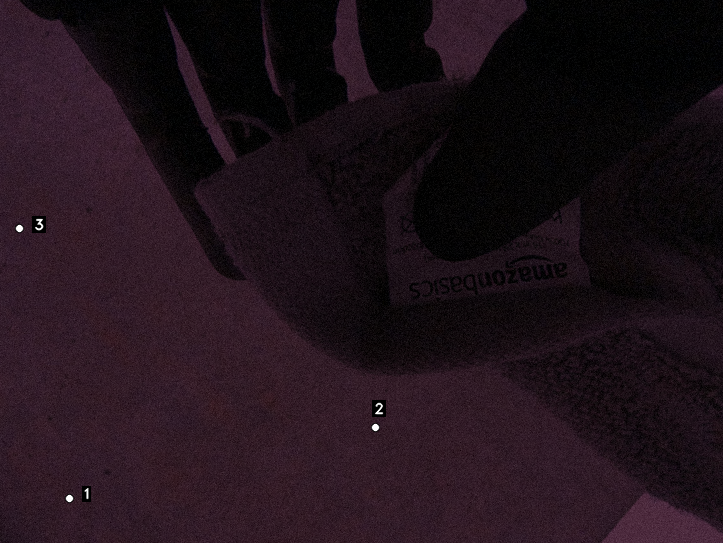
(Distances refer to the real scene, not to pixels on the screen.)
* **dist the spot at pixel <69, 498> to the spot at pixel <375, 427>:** 0.362 m
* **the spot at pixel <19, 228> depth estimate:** 0.637 m
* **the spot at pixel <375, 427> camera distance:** 0.623 m
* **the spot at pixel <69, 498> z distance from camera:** 0.582 m
